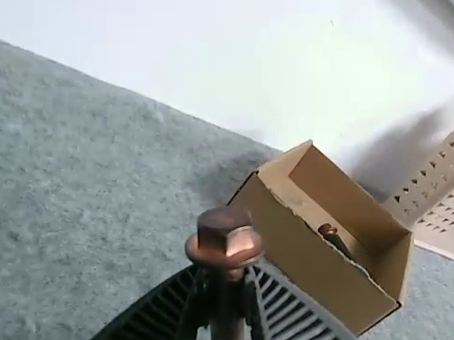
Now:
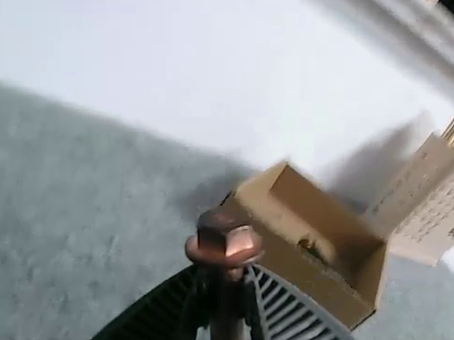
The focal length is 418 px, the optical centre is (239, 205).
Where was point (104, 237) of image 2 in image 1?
[120, 215]
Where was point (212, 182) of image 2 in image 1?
[232, 161]
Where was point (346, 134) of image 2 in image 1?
[374, 117]
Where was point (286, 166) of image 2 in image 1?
[311, 146]
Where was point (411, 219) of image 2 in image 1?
[436, 209]
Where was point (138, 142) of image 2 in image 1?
[157, 115]
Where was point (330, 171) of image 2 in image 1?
[353, 155]
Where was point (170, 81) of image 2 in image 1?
[193, 51]
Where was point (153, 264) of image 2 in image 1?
[170, 246]
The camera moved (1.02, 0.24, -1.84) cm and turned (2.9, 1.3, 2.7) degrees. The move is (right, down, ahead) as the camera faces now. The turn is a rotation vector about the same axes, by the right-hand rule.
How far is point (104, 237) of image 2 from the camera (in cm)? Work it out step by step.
Same point in image 1: (120, 215)
Lens distortion: small
Corrected for the turn = (120, 215) rotated by (-2.9, -1.3, -2.7) degrees = (110, 242)
Parallax in x = 110 - 104 = 6 px, too small to triangulate
Depth by eye ≈ 29.4 cm
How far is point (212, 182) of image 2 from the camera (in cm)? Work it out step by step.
Same point in image 1: (232, 161)
Lens distortion: small
Corrected for the turn = (232, 161) rotated by (-2.9, -1.3, -2.7) degrees = (221, 183)
Parallax in x = 221 - 212 = 9 px, too small to triangulate
Depth by eye ≈ 44.6 cm
